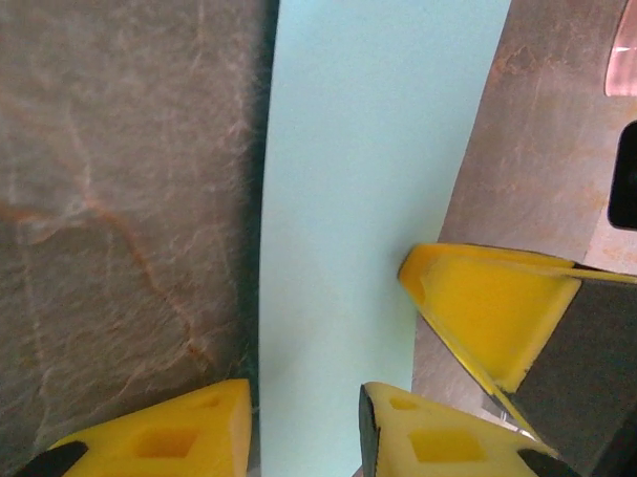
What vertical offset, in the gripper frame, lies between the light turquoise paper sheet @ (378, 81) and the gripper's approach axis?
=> up: 0.066 m
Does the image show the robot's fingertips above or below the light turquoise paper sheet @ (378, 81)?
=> below
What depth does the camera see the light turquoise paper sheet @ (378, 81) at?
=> 0.102 m
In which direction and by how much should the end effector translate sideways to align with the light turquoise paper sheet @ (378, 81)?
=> right: 0.017 m
